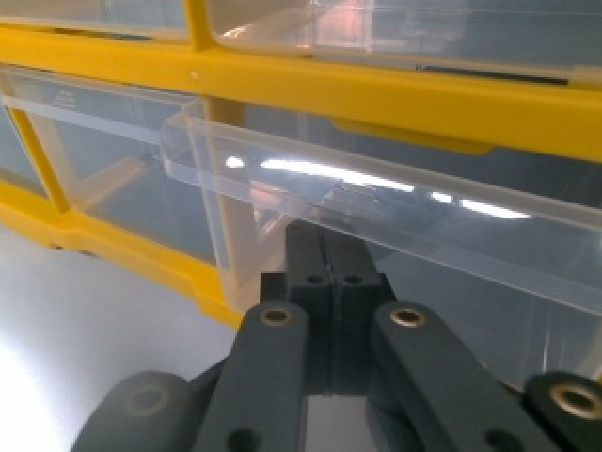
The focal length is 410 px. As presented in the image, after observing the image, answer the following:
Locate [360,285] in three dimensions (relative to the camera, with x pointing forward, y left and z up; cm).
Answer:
(8.1, -1.2, -1.2)

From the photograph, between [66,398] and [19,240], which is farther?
[19,240]

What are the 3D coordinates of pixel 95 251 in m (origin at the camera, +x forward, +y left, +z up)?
(0.210, 0.109, -0.013)

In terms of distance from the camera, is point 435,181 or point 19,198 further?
point 19,198

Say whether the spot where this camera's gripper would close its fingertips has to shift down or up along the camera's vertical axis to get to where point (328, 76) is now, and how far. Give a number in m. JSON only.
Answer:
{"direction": "up", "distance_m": 0.044}

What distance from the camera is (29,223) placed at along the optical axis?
0.22 meters

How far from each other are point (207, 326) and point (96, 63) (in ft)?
0.38

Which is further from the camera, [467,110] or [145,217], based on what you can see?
[145,217]

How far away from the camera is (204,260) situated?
18.2cm

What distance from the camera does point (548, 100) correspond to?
0.259ft

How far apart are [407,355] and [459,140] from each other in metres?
0.05

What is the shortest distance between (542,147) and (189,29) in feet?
0.30

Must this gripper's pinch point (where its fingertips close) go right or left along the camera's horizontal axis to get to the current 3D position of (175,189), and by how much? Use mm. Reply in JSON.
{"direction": "left", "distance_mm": 56}

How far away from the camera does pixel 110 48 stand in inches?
5.02

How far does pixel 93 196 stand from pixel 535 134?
193 mm

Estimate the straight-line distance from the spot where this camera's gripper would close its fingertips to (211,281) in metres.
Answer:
0.08

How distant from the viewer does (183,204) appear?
6.67 inches

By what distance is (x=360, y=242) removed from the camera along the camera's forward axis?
0.10 meters

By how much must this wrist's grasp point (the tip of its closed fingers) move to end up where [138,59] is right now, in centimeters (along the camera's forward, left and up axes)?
(1.0, 5.4, 6.0)

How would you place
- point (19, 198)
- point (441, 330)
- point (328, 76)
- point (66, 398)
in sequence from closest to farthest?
1. point (441, 330)
2. point (328, 76)
3. point (66, 398)
4. point (19, 198)

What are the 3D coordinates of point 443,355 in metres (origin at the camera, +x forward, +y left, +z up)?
(0.064, -0.022, -0.020)

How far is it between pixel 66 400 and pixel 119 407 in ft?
0.43

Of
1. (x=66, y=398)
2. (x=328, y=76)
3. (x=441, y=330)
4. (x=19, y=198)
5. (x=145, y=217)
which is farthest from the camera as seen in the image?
(x=19, y=198)

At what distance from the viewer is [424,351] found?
6.5 centimetres

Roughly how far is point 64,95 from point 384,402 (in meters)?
0.15

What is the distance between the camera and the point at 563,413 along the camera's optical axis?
56mm

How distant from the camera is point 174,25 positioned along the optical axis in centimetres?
11.9
